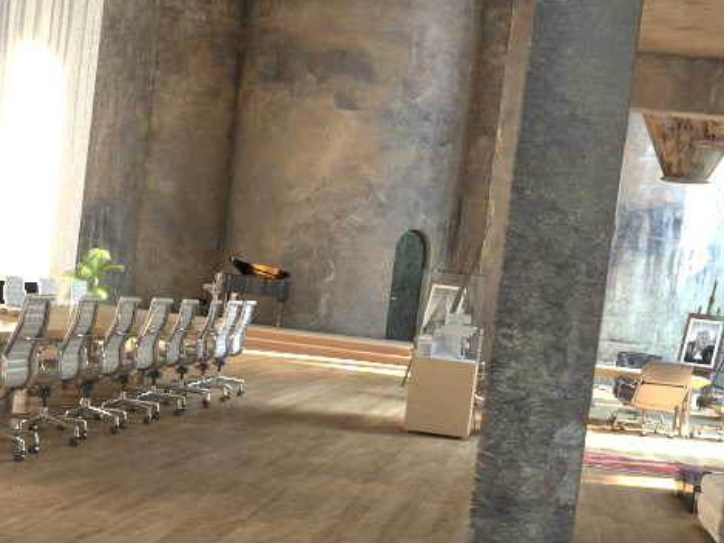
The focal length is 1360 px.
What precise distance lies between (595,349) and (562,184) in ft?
2.32

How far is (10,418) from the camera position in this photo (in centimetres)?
1013

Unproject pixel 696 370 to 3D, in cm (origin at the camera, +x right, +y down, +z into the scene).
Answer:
(546, 164, 2226)

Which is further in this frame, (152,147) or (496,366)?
(152,147)

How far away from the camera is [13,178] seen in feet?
68.4

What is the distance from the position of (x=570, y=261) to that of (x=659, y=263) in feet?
70.3

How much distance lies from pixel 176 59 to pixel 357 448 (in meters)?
18.6

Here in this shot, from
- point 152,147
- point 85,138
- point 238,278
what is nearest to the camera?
point 85,138

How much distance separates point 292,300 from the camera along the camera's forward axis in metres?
27.4

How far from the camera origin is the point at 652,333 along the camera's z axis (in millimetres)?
26582

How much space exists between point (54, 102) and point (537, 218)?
17564mm

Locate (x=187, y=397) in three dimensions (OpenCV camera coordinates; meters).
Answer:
(-1.76, 1.27, 13.57)

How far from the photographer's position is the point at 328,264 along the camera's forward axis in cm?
2726

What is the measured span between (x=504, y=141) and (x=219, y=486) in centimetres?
1310

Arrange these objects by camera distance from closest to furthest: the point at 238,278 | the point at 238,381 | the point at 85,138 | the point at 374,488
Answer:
the point at 374,488, the point at 238,381, the point at 85,138, the point at 238,278

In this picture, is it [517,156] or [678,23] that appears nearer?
[517,156]

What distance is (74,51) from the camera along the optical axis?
2298cm

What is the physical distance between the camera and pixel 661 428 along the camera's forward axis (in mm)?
16981

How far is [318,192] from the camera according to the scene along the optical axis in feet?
89.7

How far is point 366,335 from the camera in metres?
27.3

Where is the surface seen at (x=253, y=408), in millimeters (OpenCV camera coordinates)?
(-1064, 1347, 13264)

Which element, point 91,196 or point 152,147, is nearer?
point 91,196

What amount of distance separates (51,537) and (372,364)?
17777 mm
